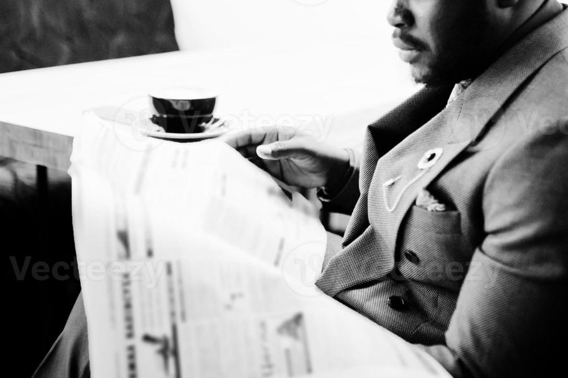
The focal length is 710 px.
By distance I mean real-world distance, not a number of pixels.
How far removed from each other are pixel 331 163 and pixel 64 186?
114 centimetres

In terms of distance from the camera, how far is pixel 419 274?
826 millimetres

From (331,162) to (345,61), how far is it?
1.03m

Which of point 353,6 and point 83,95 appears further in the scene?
point 353,6

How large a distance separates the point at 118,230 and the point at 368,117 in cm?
89

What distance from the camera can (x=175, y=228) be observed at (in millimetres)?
726

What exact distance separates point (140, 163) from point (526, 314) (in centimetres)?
52

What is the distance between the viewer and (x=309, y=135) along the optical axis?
4.07ft

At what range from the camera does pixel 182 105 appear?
3.99 feet

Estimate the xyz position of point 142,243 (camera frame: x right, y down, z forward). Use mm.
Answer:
(-137, 53, 714)

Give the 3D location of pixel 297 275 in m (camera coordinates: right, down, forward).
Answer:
(0.02, 0.11, 0.93)

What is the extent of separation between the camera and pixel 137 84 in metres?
1.70

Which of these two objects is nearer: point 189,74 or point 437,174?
point 437,174

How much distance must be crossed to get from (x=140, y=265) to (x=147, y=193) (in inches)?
6.9

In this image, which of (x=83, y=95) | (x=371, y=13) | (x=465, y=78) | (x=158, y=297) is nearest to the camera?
(x=158, y=297)

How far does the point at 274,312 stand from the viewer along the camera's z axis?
69 centimetres

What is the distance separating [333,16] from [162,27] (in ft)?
2.38

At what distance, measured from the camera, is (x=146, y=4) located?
2.82m

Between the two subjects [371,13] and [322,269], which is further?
[371,13]

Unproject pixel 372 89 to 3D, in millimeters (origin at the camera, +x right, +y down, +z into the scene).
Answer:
(216, -244, 1709)

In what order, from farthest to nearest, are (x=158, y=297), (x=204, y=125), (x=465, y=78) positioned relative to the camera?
(x=204, y=125) > (x=465, y=78) > (x=158, y=297)

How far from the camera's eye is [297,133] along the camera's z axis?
1237 mm

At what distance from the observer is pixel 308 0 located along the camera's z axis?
307 centimetres
